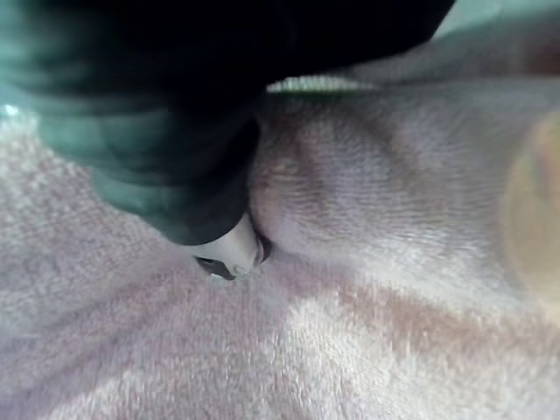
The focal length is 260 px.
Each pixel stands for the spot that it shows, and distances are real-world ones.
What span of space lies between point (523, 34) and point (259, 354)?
15.9 centimetres

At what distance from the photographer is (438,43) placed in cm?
9.2

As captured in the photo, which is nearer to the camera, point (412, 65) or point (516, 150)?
point (516, 150)

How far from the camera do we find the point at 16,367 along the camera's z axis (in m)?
0.085

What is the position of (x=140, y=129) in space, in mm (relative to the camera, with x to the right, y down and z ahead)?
(-16, -11, 33)

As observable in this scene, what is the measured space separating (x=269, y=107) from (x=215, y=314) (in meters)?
0.079

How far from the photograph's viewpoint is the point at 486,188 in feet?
0.268

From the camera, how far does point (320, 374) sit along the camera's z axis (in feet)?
0.323

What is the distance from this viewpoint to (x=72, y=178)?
5.8cm

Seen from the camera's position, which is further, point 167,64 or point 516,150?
point 516,150

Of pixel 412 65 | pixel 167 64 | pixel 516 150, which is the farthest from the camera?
pixel 412 65

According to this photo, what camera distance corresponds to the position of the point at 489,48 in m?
0.102

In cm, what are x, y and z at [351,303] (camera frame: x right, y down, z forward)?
(2.5, 2.7, 8.4)

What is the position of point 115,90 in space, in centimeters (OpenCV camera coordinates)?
(-3.1, -2.6, 5.2)

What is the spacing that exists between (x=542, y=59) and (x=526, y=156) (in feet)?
0.198

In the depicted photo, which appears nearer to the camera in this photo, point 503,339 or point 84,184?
point 84,184

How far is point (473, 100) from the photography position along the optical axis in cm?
8.1

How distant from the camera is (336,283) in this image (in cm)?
9.4

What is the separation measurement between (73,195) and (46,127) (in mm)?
16

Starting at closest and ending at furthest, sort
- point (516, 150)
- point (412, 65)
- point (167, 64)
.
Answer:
point (167, 64) < point (516, 150) < point (412, 65)

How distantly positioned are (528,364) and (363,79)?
0.325 ft

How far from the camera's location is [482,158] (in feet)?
0.268
